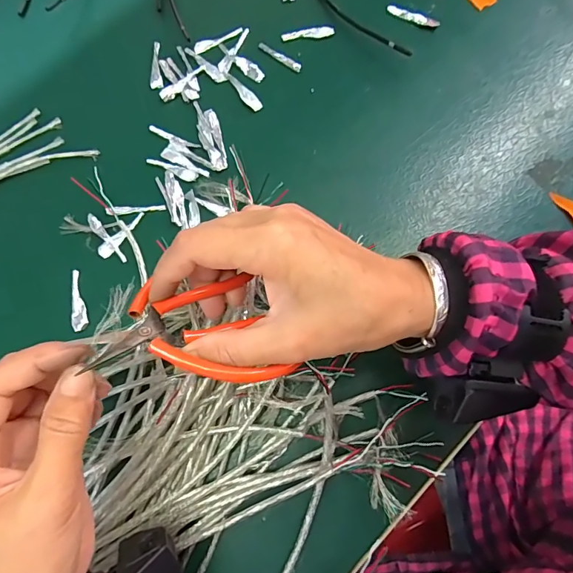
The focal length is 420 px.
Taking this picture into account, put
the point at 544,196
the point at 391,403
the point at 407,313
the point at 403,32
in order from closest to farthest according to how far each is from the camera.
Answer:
the point at 407,313 → the point at 391,403 → the point at 544,196 → the point at 403,32

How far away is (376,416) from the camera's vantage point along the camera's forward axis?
0.953ft

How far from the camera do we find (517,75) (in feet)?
1.193

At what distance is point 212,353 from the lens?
0.648 ft

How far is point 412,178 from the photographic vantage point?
338 millimetres

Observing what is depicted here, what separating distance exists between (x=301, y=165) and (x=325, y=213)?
0.046 metres

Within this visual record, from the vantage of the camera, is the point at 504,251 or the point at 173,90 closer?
the point at 504,251

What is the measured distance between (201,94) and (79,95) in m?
0.104

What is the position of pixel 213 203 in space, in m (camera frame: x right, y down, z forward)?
(-0.056, -0.064, 0.326)

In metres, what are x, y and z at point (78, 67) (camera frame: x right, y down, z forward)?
(-0.181, -0.190, 0.366)

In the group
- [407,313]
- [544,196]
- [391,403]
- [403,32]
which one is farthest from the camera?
[403,32]

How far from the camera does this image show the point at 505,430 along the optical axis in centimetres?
43.5

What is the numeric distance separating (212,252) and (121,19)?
1.013 ft

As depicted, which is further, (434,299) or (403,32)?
(403,32)

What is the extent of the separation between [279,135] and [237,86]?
5.9cm

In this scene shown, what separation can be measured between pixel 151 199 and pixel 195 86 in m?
0.108

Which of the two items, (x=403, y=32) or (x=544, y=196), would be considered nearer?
(x=544, y=196)

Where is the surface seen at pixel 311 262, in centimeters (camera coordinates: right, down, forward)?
(1.1, -1.1, 19.2)

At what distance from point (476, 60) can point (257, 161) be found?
21.5 cm

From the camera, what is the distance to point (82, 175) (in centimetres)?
33.2

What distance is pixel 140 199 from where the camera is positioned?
33.4cm

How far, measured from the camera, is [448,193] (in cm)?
33.2

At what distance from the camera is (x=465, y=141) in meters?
0.345
